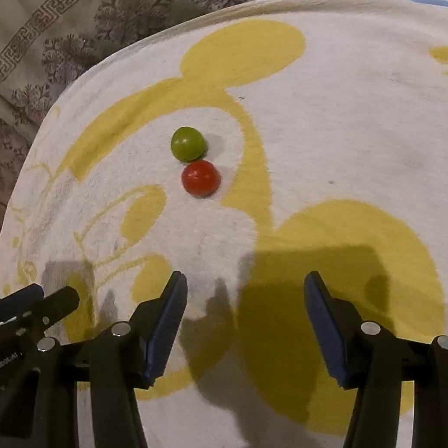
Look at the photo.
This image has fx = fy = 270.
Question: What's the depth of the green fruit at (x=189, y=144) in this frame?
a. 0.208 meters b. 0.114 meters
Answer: a

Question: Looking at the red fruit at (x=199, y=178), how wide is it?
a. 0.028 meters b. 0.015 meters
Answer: a

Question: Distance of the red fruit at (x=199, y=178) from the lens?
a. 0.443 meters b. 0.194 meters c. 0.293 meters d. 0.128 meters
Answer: b

